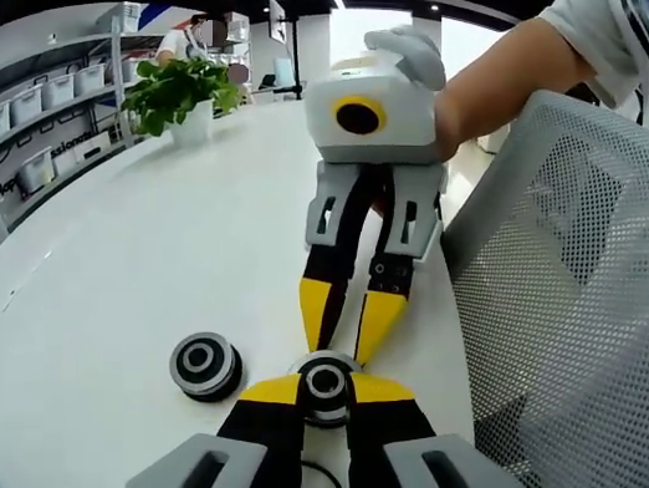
- Which is the more faraway one, the point at column 235, row 71 or the point at column 207, row 337?
- the point at column 235, row 71
- What's the camera depth reading for the wheel at column 325, row 386? Roughly is fine.
- 123 mm
- distance from camera to the point at column 162, row 214? Roughly is fine.
- 321 mm
- Need depth of the point at column 398, row 117 from the camera. Roughly is fine.
- 121 mm
- Guess how far the point at column 378, row 330 is from the lens. Roughly is fine.
- 132 mm
- Could you tell me how far apart the wheel at column 325, row 386 and the point at column 213, row 57 really are? Roughly is fine.
- 3895 mm
- Depth-wise, which is further back, the point at column 241, row 223 or the point at column 213, row 57?
- the point at column 213, row 57
- dist the point at column 241, row 223 to the point at column 398, row 117? Roughly is fine.
- 210 mm
